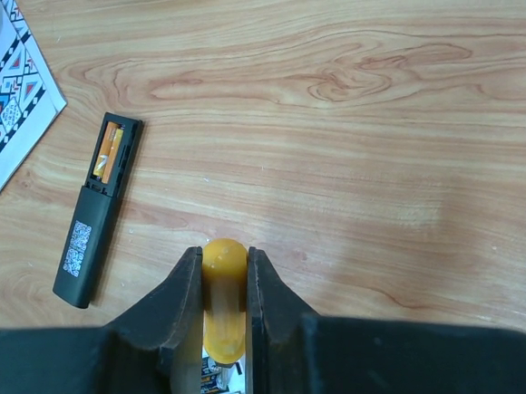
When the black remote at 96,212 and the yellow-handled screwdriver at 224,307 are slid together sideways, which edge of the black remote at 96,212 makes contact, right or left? right
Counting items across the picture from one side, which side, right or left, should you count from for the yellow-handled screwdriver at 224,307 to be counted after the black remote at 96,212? left
